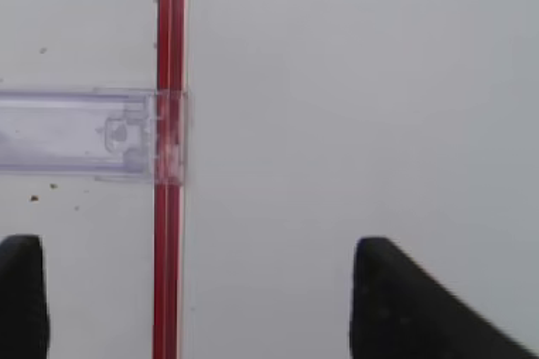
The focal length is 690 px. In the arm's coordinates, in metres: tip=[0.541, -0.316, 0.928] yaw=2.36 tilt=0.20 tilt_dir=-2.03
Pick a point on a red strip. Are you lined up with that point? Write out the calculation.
Red strip: at (170, 65)
Where the gripper would land: (222, 109)
Offset right in the picture ≈ -0.021 m
Offset up in the picture ≈ 0.018 m
Picture right, in the arm's axes = (cos(yaw), sin(yaw)) = (cos(2.36), sin(2.36)) = (-0.710, 0.704)
Picture up, in the arm's axes = (-sin(yaw), cos(yaw)) = (-0.704, -0.710)
Move = offset right × picture right + offset up × picture up = -0.021 × (-0.710, 0.704) + 0.018 × (-0.704, -0.710) = (0.002, -0.028) m
Goal = tip + move = (0.541, -0.316) + (0.002, -0.028) = (0.543, -0.344) m
Length of the move = √(0.002² + (-0.028)²) = 0.028 m
Lined up (within 0.02 m)? 0.028 ≥ 0.02, so no
